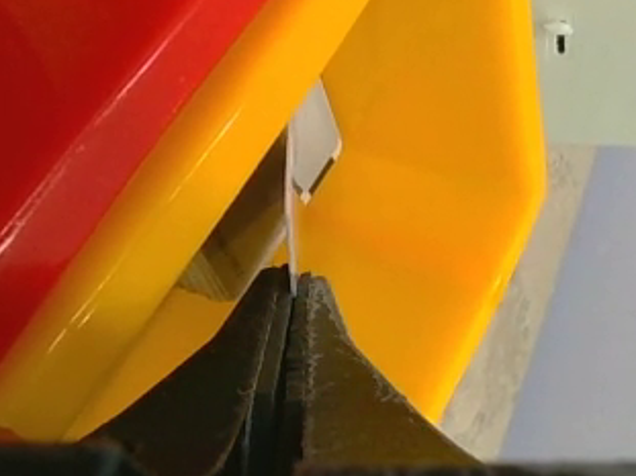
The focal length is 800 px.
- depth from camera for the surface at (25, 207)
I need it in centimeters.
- 7.0 cm
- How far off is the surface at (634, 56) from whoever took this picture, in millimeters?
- 369 mm
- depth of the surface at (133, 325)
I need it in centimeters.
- 8.1 cm
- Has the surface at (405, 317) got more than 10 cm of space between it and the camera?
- yes
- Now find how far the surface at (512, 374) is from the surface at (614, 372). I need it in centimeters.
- 8.2 cm
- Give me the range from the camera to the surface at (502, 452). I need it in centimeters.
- 59.0 cm
